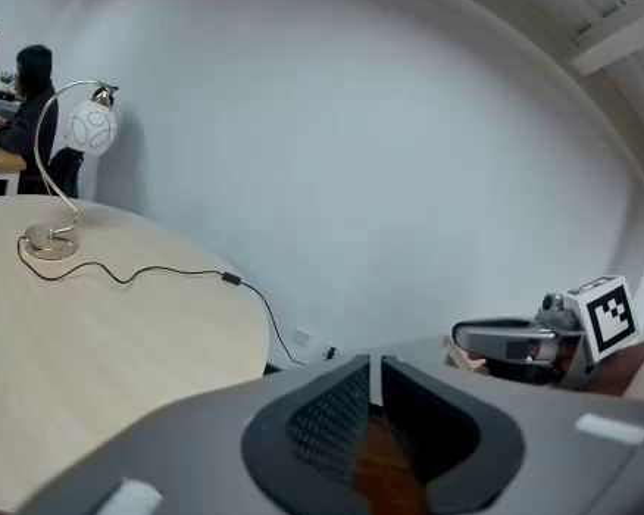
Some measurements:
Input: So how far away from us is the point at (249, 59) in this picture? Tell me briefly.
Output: The camera is separated from the point at (249, 59) by 98.9 centimetres.
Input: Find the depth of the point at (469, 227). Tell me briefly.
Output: The distance from the camera to the point at (469, 227) is 99.5 centimetres.
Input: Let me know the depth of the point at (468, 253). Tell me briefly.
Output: Looking through the camera, the point at (468, 253) is about 102.2 centimetres away.
